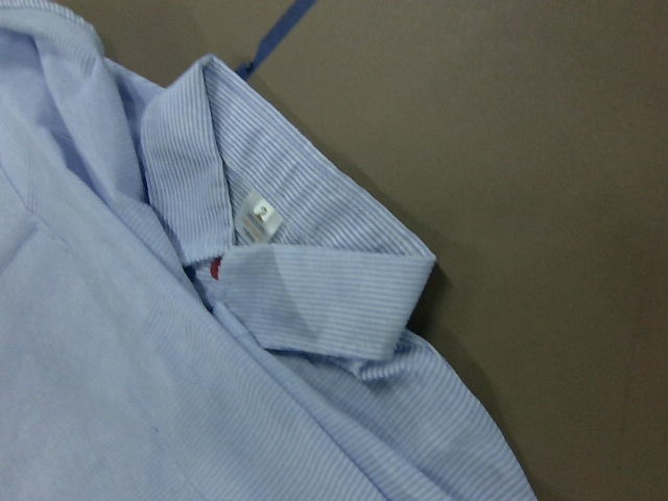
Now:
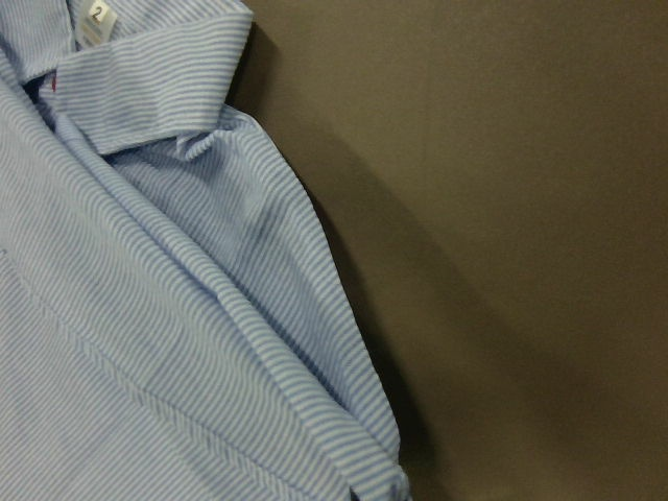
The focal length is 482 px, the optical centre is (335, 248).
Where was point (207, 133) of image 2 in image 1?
[386, 361]
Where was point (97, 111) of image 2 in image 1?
[259, 309]
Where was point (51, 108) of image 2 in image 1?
[207, 289]
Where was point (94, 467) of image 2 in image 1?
out of view
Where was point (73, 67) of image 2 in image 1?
[237, 262]
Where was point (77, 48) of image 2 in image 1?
[236, 237]
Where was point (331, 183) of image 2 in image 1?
[510, 432]
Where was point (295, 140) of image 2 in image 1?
[473, 381]
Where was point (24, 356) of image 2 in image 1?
out of view
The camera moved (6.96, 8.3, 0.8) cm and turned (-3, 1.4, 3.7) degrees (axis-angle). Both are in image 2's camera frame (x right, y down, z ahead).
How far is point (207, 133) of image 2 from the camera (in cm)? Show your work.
Same point in image 1: (386, 361)
Lens distortion: small
Without the rotation = (386, 361) rotated by (3, -1.4, -3.7) degrees = (380, 331)
Disparity in y = 331 - 133 = 198 px
Pixels from centre = 331 - 248 = 83 px
Depth = (focal length * move down - pixels from centre * move ahead) / disparity = (482 * 8.3 - 83 * 0.8) / 198 = (4000.6 - 66.4) / 198 = 3934.2 / 198 = 19.9 cm
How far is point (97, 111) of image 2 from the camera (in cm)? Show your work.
Same point in image 1: (259, 309)
Lens distortion: small
Without the rotation = (259, 309) rotated by (3, -1.4, -3.7) degrees = (251, 289)
Disparity in y = 289 - 111 = 178 px
Pixels from centre = 289 - 248 = 41 px
Depth = (focal length * move down - pixels from centre * move ahead) / disparity = (482 * 8.3 - 41 * 0.8) / 178 = (4000.6 - 32.8) / 178 = 3967.8 / 178 = 22.3 cm
